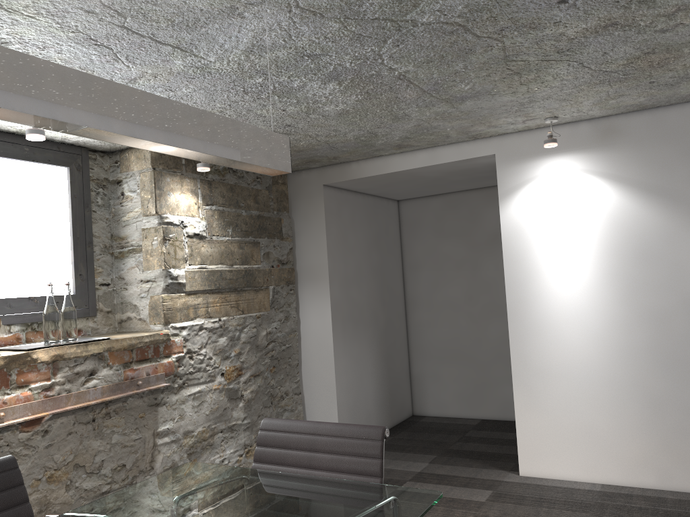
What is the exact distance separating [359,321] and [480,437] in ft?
4.28

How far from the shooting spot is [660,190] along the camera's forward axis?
3361 millimetres

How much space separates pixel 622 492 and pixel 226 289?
2618 millimetres

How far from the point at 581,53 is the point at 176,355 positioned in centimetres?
255

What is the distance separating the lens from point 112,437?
3.00 metres

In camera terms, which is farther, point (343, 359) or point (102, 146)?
point (343, 359)

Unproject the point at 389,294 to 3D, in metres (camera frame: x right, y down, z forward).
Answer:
(0.39, 0.32, 5.30)

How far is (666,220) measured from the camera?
3345mm

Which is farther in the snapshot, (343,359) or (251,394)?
(343,359)

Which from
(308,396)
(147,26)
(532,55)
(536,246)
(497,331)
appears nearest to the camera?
(147,26)

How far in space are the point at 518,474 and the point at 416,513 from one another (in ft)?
8.47

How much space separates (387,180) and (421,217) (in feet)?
3.75

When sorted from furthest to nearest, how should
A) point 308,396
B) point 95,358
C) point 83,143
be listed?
point 308,396 → point 83,143 → point 95,358

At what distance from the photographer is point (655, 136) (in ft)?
11.1

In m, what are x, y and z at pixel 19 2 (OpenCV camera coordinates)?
(-0.94, -0.74, 1.72)

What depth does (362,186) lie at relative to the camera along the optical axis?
465 centimetres

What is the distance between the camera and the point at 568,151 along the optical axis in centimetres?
360

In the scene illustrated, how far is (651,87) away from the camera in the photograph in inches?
117

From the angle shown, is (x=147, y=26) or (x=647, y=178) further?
(x=647, y=178)

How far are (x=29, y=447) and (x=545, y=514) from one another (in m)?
2.53

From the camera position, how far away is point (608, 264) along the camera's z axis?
3489 mm

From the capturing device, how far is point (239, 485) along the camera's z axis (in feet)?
5.75

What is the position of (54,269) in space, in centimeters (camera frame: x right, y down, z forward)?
(-156, 6, 322)
